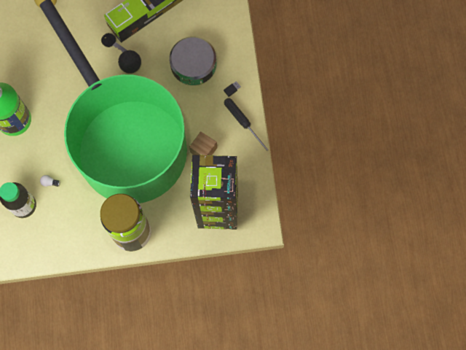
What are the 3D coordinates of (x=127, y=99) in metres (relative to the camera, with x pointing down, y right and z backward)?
(-0.136, -0.191, -1.530)

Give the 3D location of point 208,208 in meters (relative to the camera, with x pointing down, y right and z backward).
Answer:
(0.053, -0.038, -1.338)

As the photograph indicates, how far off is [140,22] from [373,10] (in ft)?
3.195

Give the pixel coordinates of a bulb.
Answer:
(49,181)

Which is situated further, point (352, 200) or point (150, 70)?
point (352, 200)

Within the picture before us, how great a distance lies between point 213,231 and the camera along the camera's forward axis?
1476mm

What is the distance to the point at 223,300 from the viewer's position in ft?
6.968

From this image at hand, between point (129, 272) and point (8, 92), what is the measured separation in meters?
0.823

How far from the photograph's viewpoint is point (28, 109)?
5.000ft

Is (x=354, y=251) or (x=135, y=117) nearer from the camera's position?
(x=135, y=117)

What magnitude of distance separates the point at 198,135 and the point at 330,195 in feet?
2.567

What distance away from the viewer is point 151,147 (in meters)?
1.516

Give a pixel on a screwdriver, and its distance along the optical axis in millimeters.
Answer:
[240, 117], 1516 millimeters

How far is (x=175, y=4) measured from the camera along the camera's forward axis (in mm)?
1595

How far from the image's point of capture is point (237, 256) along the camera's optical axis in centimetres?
215.4

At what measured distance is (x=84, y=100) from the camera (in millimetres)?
1447

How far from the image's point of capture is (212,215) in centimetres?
138.0

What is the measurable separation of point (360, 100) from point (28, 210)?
1093mm

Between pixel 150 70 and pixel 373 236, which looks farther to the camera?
pixel 373 236
